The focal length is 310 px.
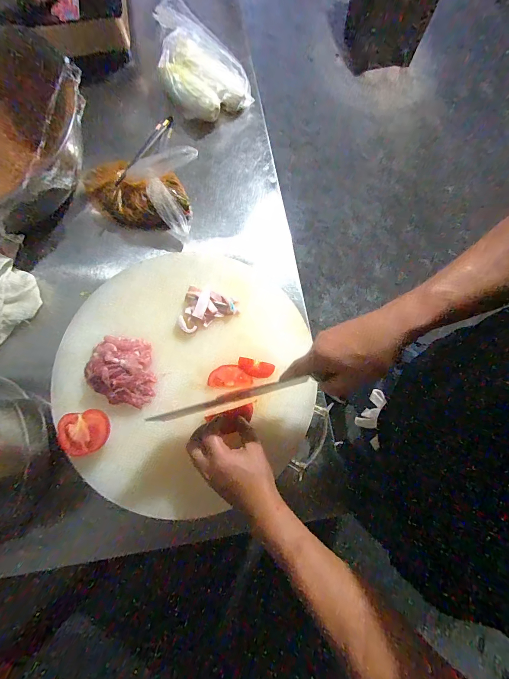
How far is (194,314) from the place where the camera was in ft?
1.617

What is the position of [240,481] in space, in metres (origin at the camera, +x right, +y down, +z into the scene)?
(-0.017, 0.174, 0.382)

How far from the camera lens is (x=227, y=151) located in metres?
0.649

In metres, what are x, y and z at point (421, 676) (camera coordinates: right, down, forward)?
(0.136, 0.275, 0.255)

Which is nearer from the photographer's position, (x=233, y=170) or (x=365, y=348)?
(x=365, y=348)

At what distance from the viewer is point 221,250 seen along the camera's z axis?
1.993ft

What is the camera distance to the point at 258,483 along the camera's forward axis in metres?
0.376

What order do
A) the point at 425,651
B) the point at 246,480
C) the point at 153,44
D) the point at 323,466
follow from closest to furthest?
the point at 425,651 < the point at 246,480 < the point at 323,466 < the point at 153,44

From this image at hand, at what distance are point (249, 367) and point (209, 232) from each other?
11.25 inches

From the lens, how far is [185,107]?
0.647 meters

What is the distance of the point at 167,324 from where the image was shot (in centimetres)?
50.8

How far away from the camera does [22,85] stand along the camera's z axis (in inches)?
24.05

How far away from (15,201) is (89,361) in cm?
30.6

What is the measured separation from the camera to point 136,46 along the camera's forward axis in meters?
0.708

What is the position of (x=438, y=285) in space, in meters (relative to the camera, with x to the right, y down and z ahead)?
(0.181, -0.053, 0.307)

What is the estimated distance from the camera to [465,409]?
41.8 centimetres

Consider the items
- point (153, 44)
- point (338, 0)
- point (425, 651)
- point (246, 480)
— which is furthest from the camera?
point (338, 0)

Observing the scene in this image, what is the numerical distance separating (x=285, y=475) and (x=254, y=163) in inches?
23.57

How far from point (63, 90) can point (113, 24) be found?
29.0 cm

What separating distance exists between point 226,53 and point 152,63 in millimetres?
205

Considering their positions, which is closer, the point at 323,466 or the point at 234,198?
the point at 323,466

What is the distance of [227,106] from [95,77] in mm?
315

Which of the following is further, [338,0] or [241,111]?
[338,0]
